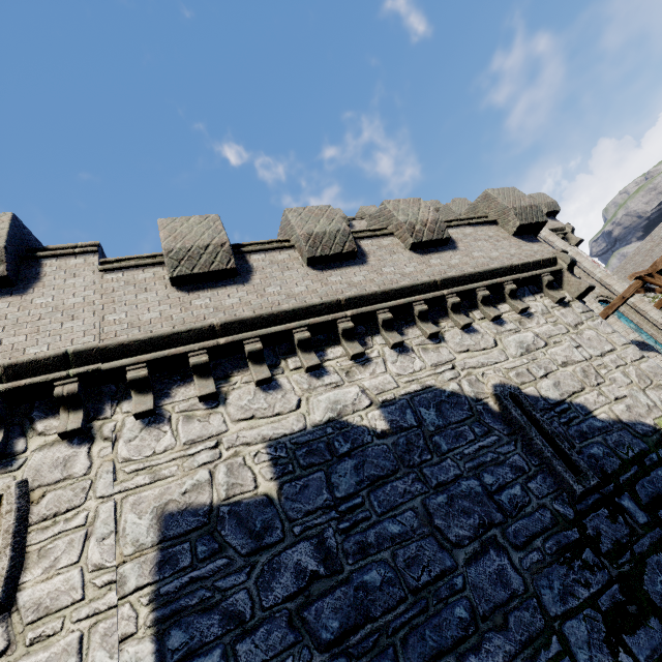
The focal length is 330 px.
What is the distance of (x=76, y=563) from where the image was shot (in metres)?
4.17

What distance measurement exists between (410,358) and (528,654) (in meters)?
4.70

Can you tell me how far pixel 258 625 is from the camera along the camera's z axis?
4.07 meters

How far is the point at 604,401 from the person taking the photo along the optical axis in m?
7.22

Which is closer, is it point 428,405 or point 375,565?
point 375,565

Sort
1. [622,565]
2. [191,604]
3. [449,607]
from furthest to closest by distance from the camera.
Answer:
[622,565] > [449,607] > [191,604]

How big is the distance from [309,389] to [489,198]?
919 centimetres

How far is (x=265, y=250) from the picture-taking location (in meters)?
8.12

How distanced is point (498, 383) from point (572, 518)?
2542 mm

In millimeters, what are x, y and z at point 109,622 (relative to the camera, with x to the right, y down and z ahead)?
(-2597, 3409, 3875)

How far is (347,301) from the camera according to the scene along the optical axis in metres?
7.38

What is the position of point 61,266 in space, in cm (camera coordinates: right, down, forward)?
(-550, -132, 676)

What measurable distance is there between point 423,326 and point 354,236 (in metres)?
3.15

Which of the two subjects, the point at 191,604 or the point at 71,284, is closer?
the point at 191,604

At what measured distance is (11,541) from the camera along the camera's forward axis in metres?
4.12

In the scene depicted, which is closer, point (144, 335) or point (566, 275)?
point (144, 335)

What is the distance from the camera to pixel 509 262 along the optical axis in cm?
945

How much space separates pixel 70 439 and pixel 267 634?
3.98 metres

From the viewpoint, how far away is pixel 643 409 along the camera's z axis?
7250mm

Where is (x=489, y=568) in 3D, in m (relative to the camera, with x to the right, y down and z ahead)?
(2.32, 3.47, 4.83)

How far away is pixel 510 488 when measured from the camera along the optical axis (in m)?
5.65

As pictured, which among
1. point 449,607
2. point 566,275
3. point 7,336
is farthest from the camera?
point 566,275

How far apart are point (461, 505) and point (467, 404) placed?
6.41 feet
